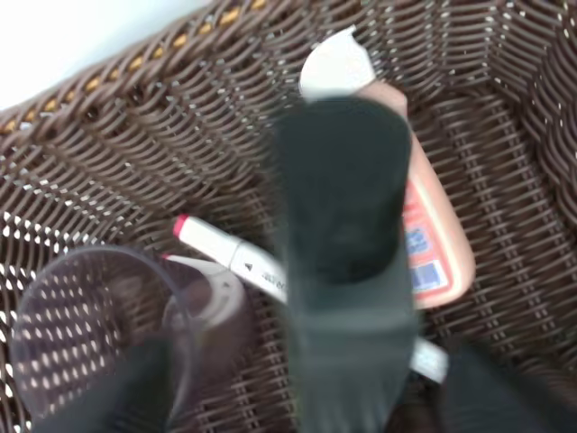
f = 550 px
The pink bottle at pixel <433, 234> is at a depth of 22.2 centimetres.
The depth of the spot at pixel <269, 311> exceeds that of the spot at pixel <19, 142> by 4.5 centimetres.
The range from the camera to the marker at pixel <230, 253> is 27.4 centimetres.
The 3D distance between the marker at pixel <230, 253> and the pink bottle at pixel <433, 234> comes to 10.3 centimetres.
Along the camera's viewing axis, the spot at pixel <415, 188> is 22.0 centimetres out.
Looking through the camera, the spot at pixel <494, 32> is about 23.8 centimetres away.
In camera coordinates, the spot at pixel <41, 145> has a depth of 23.9 centimetres.
